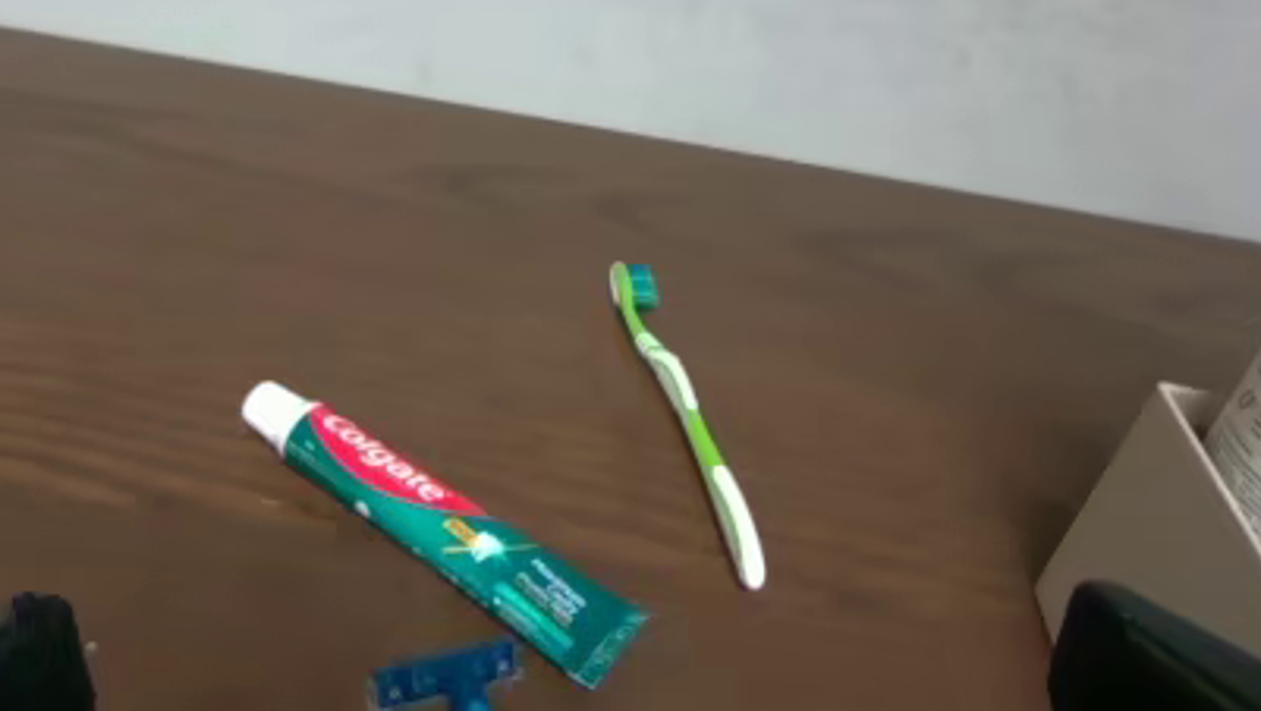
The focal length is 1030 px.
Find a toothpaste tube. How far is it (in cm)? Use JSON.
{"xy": [577, 621], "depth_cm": 29.2}
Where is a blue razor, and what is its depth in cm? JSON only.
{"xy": [451, 674], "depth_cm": 28.1}
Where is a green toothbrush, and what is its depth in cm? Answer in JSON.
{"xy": [633, 287], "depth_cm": 45.1}
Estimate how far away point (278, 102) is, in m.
0.58
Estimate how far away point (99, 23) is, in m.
0.60
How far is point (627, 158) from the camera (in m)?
0.59
